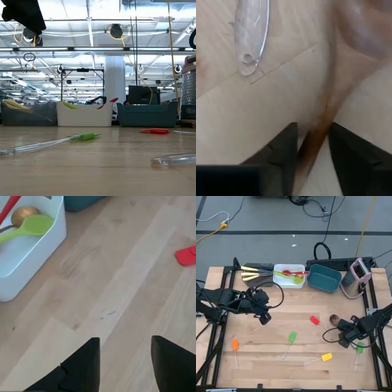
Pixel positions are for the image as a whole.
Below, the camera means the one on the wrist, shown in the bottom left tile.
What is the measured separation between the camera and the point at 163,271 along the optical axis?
0.376 meters

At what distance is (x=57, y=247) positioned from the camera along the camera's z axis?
15.90 inches

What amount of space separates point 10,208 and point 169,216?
28.5 cm

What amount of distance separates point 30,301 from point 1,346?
84mm

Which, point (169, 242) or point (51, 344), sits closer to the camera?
point (51, 344)

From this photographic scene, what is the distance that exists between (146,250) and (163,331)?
149 millimetres

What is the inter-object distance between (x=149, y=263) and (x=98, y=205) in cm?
16.2

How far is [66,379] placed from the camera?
64mm

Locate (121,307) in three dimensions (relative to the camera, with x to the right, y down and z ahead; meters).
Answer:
(0.038, 0.022, 0.354)

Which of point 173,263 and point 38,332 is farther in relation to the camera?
point 173,263

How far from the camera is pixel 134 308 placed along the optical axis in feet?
1.155

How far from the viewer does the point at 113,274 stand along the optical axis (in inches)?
14.95

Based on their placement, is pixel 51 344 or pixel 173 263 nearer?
pixel 51 344

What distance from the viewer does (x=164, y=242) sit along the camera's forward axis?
1.312 feet

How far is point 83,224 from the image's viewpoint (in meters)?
0.427

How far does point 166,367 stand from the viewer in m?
0.083

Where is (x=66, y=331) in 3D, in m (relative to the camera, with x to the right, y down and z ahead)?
(-0.050, 0.059, 0.342)

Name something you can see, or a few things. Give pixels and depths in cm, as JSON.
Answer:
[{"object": "white tub", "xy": [29, 255], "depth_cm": 34.5}]
